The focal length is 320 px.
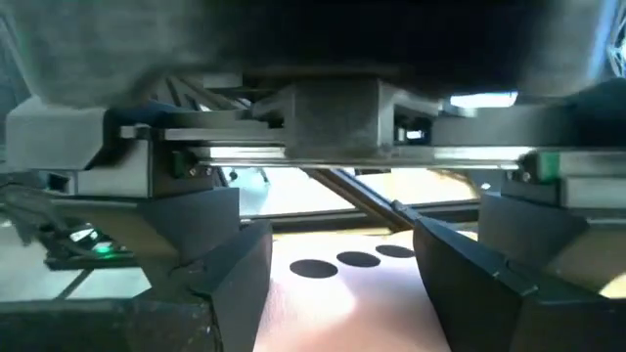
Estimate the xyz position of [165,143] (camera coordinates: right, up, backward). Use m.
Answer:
(-0.042, 0.009, -0.085)

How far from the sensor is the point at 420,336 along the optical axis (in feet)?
0.28

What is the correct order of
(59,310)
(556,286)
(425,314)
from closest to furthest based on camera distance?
(59,310)
(556,286)
(425,314)

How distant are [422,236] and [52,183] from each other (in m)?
0.10

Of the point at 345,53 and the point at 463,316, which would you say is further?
the point at 463,316

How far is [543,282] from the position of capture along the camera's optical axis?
62mm

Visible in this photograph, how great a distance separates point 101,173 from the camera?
77 millimetres

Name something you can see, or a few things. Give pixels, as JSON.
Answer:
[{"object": "pink die", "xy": [342, 279]}]

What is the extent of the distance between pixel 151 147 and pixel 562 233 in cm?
10.3

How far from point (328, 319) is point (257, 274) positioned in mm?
23

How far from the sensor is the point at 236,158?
0.10 m

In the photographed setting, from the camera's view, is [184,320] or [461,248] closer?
[184,320]

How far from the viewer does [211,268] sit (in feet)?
0.23

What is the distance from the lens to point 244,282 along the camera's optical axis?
74mm

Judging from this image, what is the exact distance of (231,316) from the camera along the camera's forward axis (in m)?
0.07

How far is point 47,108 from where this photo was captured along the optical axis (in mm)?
68

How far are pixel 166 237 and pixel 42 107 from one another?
0.04 m

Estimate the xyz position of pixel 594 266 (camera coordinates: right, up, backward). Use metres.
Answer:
(0.068, -0.023, -0.077)
